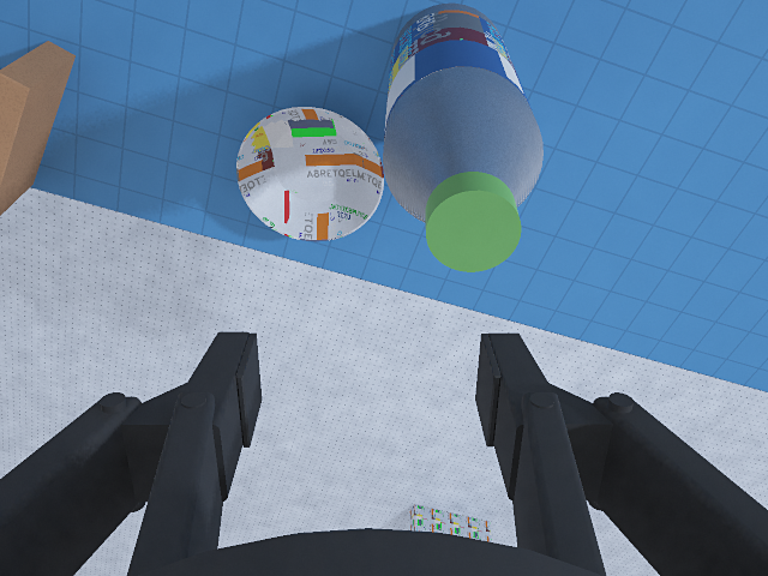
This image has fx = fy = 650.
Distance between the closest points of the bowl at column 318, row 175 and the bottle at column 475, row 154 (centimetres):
2.3 cm
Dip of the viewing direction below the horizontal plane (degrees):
54°
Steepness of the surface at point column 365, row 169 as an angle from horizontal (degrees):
46°
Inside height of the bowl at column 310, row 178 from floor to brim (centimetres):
1.8 cm
